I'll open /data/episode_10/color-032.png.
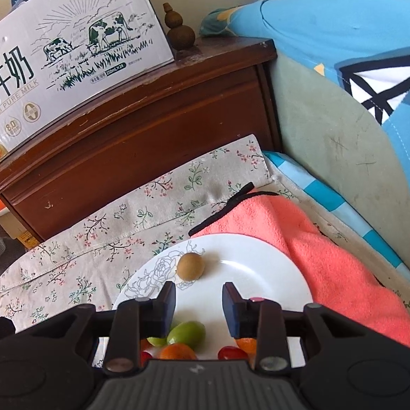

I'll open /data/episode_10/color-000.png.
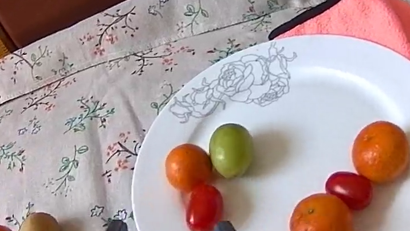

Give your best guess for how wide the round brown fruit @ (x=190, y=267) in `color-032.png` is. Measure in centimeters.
~2.8cm.
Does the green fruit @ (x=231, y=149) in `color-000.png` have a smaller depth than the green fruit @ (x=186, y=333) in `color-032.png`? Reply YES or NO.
NO.
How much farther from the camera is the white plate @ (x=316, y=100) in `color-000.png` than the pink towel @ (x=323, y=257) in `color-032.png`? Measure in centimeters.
5.6cm.
